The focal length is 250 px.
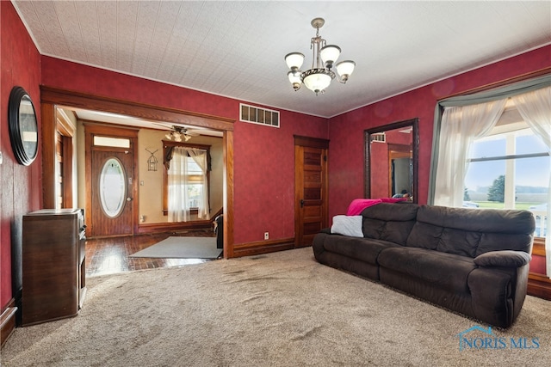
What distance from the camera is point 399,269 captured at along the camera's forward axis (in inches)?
114

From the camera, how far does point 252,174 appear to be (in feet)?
15.6

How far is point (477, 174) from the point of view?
3484 millimetres

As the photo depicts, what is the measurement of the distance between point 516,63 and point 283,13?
2889mm

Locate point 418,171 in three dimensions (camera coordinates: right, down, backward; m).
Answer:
(2.26, -0.19, -3.99)

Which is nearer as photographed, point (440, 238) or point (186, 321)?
point (186, 321)

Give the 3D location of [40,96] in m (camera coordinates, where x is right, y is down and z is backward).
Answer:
(-2.80, -1.04, -3.01)

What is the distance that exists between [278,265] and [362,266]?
1.29m

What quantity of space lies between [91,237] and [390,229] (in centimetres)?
655

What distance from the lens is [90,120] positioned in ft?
19.9

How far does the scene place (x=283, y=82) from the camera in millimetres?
3840

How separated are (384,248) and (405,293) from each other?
1.79 ft

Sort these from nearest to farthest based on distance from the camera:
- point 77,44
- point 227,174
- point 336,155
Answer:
point 77,44 < point 227,174 < point 336,155

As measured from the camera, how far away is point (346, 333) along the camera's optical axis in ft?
6.93

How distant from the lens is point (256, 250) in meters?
4.72

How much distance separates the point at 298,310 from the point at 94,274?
9.87 ft

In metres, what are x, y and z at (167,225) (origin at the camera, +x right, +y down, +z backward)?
(-2.96, 1.16, -6.93)

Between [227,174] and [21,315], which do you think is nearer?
[21,315]

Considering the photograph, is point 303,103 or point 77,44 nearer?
point 77,44

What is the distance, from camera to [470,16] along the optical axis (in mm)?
2363

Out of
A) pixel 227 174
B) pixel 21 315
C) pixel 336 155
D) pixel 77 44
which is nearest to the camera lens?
pixel 21 315

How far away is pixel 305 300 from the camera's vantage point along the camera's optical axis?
274 centimetres

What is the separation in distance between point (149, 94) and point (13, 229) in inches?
92.4
